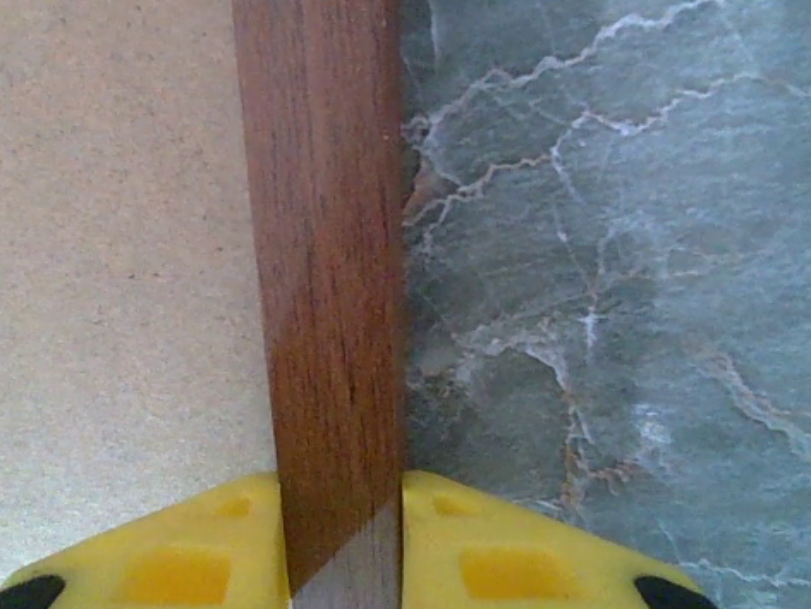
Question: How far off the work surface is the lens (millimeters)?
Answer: 82 mm.

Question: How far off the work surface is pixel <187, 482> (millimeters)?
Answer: 0 mm.

